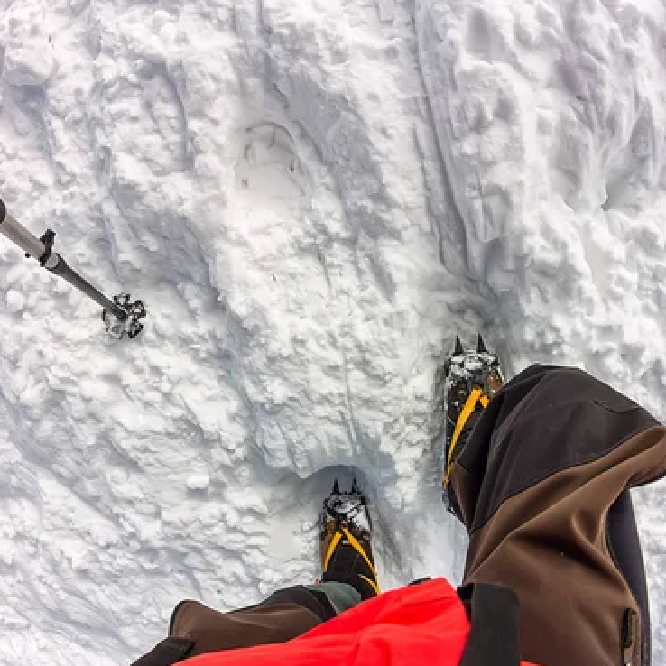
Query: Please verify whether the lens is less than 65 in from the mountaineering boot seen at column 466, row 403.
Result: Yes.
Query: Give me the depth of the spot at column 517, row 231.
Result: 109.9 cm.
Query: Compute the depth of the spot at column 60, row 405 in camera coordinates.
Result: 123.0 cm.
